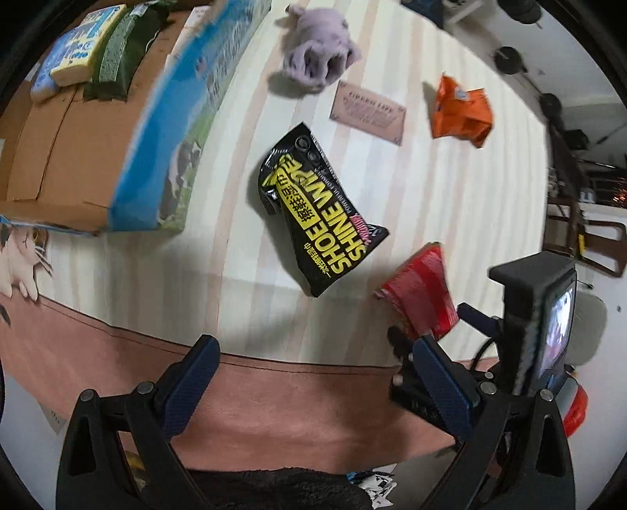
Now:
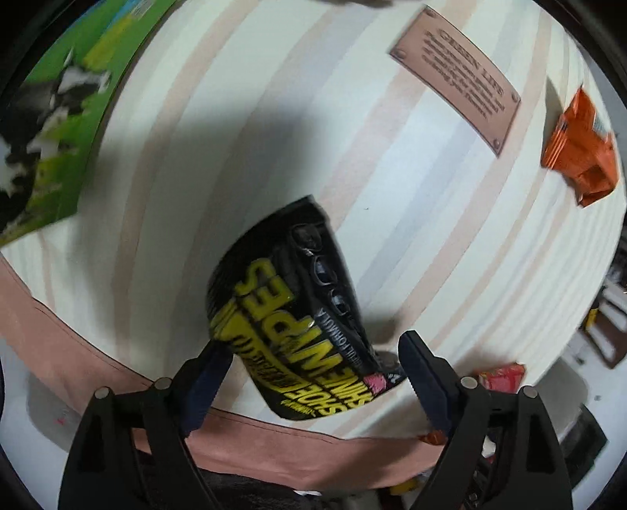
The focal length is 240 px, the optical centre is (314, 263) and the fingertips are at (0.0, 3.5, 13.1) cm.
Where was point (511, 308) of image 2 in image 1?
[457, 225]
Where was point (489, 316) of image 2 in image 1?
[441, 232]
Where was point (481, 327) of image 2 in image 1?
[439, 242]
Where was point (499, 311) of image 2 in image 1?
[447, 228]
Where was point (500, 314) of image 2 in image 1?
[449, 231]
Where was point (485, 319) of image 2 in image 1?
[439, 235]
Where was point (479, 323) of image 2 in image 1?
[436, 240]
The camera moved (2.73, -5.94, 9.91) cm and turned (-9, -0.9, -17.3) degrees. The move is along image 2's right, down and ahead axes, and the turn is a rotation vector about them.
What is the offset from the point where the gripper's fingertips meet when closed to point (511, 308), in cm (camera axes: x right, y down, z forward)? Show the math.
Match in image 1: (457, 225)
Lens distortion: too large to triangulate
Estimated depth ~ 13.8 cm
Right of the camera ~ 15.5 cm
Down from the camera ~ 3.5 cm
Offset = (right, down, depth) - fingertips = (15.5, 3.5, 13.8) - (0.0, 3.5, 13.1) = (15.5, 0.0, 0.7) cm
Would the fingertips close on that exact spot? no
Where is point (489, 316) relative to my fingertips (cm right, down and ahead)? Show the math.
Match in image 1: (441, 232)
Lens distortion: too large to triangulate
Estimated depth ~ 13.6 cm
Right of the camera ~ 12.6 cm
Down from the camera ~ 3.8 cm
Offset = (right, down, depth) - fingertips = (12.6, 3.8, 13.6) - (0.0, 3.5, 13.1) = (12.6, 0.3, 0.5) cm
Would the fingertips close on that exact spot? no
